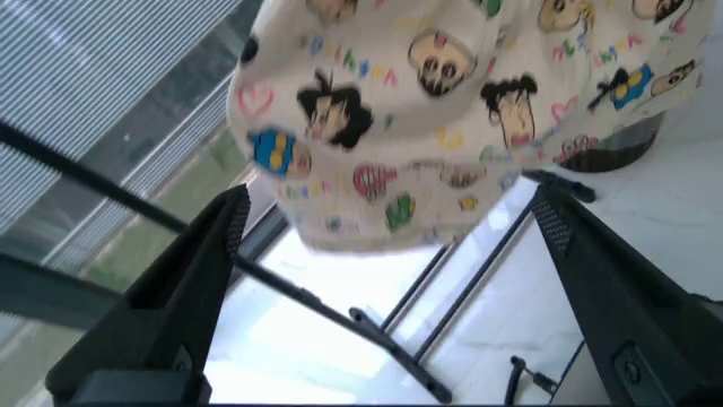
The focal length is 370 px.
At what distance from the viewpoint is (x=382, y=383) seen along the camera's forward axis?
122.5 cm

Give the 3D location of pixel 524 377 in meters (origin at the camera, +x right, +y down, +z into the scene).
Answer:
(0.484, 0.501, 1.062)

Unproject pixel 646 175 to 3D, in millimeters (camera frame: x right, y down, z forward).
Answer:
(948, -93, 1199)

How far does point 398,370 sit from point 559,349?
49.9 cm

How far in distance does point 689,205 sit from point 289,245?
1.501 m

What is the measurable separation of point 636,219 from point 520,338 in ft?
1.724

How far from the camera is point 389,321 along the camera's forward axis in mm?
1360

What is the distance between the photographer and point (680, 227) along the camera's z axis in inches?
42.65

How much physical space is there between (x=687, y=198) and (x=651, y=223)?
0.126 metres

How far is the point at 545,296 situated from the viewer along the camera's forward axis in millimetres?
1160

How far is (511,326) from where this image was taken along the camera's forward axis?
3.804ft

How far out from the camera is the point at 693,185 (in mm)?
1124

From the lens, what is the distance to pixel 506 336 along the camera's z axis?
1.148 meters

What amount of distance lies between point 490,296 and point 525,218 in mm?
311

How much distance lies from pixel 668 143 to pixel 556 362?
2.704ft

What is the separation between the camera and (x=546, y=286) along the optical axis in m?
1.174

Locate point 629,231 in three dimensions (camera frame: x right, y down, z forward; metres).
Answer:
(0.849, 0.084, 1.142)

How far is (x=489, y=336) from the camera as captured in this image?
116.8 cm
